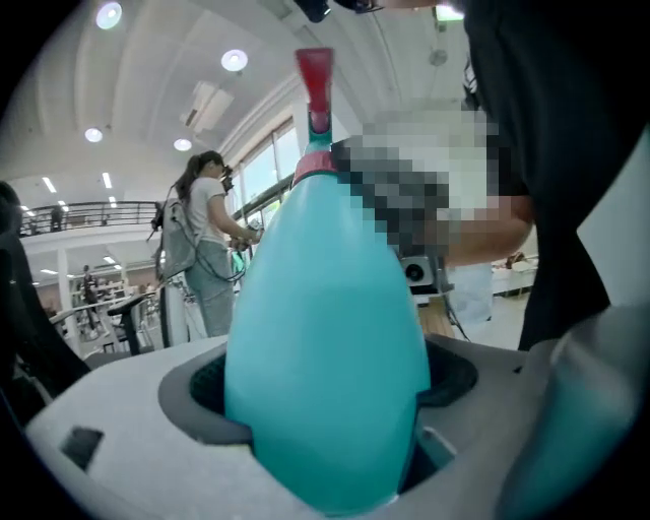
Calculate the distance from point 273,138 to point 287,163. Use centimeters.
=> 97 cm.
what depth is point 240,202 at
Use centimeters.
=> 424 cm.
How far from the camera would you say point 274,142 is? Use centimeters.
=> 324 cm.
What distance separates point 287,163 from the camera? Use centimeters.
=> 317 cm.
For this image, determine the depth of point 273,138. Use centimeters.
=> 323 cm.
